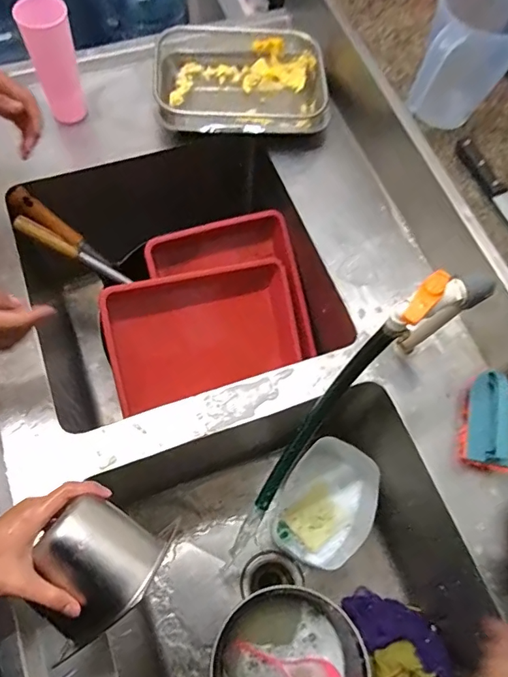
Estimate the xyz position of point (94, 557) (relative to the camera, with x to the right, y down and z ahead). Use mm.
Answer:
(-146, 200, 412)

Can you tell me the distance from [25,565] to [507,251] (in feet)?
2.58

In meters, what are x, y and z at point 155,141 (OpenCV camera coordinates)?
(-0.174, -0.341, 0.850)

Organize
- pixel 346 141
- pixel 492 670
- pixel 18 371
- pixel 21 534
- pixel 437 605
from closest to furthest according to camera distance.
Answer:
pixel 492 670
pixel 21 534
pixel 18 371
pixel 437 605
pixel 346 141

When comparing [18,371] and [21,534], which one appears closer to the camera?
[21,534]

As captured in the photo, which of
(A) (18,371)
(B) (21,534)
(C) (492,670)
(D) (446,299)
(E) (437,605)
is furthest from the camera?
(E) (437,605)

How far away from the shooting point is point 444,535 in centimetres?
83.3

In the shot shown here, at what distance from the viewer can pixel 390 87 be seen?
892 millimetres

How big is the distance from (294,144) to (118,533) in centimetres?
70.7

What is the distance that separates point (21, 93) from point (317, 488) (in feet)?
2.44

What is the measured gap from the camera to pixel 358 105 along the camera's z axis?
94.9 centimetres

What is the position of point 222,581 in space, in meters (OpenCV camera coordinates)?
(-0.058, 0.441, 0.828)

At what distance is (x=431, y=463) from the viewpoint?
65.5 centimetres

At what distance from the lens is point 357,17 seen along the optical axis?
3.239 ft

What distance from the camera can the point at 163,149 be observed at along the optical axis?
33.44 inches

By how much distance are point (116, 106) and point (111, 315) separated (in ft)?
1.30

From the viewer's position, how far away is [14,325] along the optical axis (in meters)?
0.48

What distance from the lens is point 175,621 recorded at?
0.80 m

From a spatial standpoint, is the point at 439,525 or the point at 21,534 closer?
the point at 21,534

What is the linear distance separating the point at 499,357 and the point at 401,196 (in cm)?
41.9

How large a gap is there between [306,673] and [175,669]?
0.22 meters

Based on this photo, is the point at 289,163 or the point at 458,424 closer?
the point at 458,424

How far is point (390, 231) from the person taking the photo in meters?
0.80
